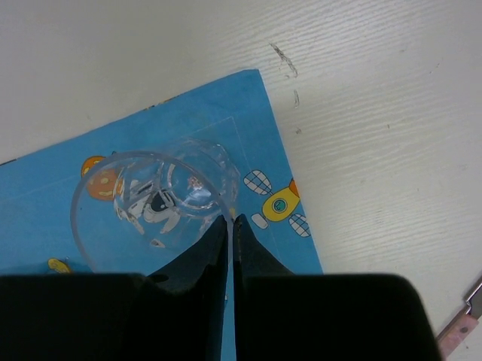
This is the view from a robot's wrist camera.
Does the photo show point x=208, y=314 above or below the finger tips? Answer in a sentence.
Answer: Point x=208, y=314 appears below the finger tips in the photo.
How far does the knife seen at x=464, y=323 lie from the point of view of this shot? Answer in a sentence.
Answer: In camera coordinates, the knife seen at x=464, y=323 has a depth of 24.1 cm.
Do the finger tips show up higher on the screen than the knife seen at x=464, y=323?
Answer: Yes.
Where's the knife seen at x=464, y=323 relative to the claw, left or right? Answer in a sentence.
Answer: The side of the gripper that the knife seen at x=464, y=323 is on is the right.
